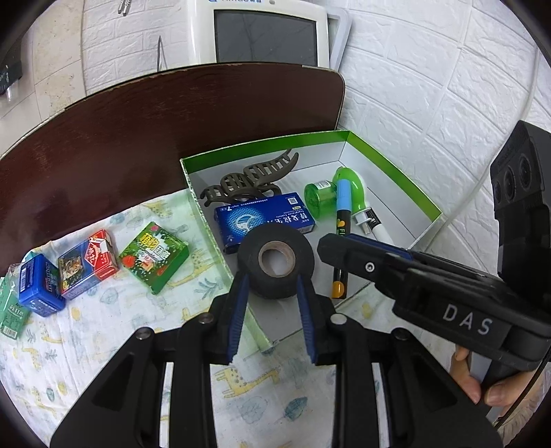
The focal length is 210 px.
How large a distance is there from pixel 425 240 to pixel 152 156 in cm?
36.8

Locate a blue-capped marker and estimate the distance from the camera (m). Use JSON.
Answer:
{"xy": [342, 214], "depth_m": 0.215}

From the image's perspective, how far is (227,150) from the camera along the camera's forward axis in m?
0.228

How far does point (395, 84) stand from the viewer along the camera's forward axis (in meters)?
0.207

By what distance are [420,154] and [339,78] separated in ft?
0.504

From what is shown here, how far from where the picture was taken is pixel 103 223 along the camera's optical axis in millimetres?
193

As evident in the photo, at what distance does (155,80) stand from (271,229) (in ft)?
0.603

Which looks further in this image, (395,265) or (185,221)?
(185,221)

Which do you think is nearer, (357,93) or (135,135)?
(135,135)

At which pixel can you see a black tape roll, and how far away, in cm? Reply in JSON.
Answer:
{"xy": [275, 262], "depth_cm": 20.2}

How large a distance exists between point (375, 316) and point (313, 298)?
0.151 m

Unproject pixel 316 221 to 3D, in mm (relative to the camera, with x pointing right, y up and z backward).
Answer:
(50, 5, -261)

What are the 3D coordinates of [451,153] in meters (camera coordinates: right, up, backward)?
(0.217, 0.088, -0.183)

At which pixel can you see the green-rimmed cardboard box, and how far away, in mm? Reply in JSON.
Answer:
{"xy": [396, 172], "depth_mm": 266}

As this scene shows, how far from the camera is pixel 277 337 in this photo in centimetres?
17.1

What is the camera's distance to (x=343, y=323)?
6.9 cm

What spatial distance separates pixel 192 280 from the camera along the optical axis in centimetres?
19.3

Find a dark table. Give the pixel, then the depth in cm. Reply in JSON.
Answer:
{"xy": [137, 138], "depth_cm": 16.4}

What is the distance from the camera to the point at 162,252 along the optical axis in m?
0.186

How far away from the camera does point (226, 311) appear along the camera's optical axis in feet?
0.262

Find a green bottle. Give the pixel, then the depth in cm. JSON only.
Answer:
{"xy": [318, 198], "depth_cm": 23.4}

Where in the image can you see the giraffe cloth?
[103,345]

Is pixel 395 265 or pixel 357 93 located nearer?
pixel 395 265
